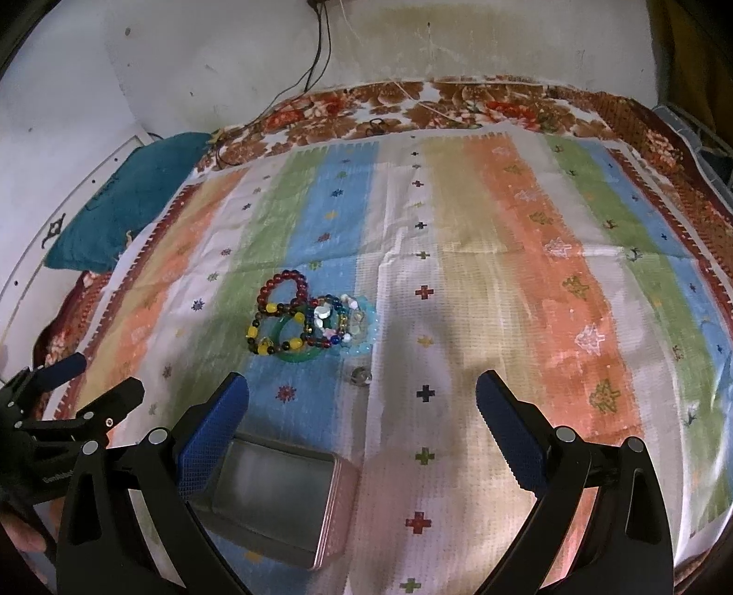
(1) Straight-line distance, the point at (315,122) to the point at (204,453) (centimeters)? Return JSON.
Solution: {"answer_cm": 87.0}
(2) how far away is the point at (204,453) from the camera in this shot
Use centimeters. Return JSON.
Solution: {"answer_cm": 7.0}
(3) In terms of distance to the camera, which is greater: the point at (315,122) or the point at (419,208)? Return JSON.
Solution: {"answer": "point at (315,122)"}
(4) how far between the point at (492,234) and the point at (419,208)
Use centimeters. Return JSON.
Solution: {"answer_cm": 11.7}
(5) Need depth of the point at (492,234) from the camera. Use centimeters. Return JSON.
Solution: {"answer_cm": 34.6}
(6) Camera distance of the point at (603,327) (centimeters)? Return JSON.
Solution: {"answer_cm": 23.7}
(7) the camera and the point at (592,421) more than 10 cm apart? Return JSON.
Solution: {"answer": true}
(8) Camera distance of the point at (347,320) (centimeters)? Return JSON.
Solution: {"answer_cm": 30.6}
